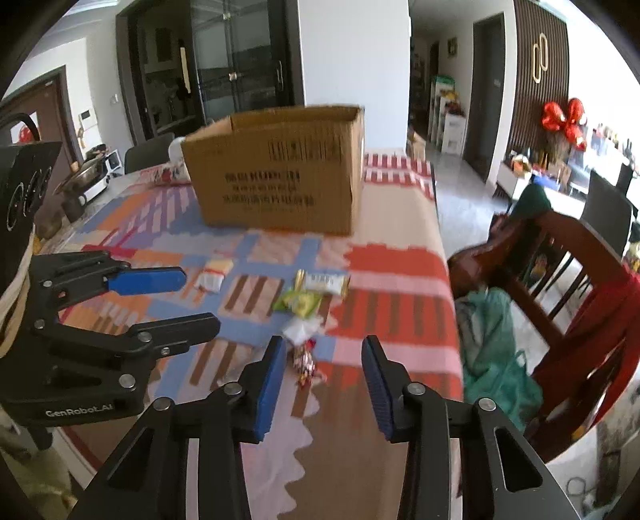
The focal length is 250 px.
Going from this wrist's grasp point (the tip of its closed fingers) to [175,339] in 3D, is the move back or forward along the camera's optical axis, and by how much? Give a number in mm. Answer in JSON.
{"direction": "back", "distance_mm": 23}

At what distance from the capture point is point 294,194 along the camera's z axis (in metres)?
0.28

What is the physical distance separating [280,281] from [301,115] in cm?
26.6

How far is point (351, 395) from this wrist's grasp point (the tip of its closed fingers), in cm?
7.7

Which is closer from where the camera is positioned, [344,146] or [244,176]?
[344,146]

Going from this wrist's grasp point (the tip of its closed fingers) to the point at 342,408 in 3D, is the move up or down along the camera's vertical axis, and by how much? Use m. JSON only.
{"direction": "down", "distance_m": 0.065}

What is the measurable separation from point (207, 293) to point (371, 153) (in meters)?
0.53

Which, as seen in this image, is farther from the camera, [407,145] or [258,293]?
[407,145]

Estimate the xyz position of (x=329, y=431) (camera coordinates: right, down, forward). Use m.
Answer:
(0.005, 0.115, 0.157)

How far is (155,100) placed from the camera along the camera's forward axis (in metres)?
1.77

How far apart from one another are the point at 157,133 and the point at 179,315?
7.837 feet

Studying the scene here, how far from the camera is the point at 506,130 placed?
59.43 inches

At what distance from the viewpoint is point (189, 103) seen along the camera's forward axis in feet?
7.78

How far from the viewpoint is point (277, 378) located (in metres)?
0.09

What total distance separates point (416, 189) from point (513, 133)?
2204mm

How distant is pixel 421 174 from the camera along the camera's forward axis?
488 mm

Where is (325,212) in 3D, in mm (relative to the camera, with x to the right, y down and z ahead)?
(3, -77, 295)

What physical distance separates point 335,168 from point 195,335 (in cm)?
21.3

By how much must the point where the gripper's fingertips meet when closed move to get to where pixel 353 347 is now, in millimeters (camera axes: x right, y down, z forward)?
(25, 26, 78)

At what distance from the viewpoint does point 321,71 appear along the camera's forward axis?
1006 millimetres

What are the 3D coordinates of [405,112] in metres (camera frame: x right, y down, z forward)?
(0.455, -0.914, 1.106)

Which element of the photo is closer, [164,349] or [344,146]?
[164,349]

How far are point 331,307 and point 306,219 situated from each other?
0.13 m

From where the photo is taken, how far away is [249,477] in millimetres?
129

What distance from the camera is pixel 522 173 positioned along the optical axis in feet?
4.52

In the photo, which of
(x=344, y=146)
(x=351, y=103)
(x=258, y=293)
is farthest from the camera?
(x=351, y=103)

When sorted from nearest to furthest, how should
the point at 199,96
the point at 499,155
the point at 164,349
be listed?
the point at 164,349, the point at 199,96, the point at 499,155
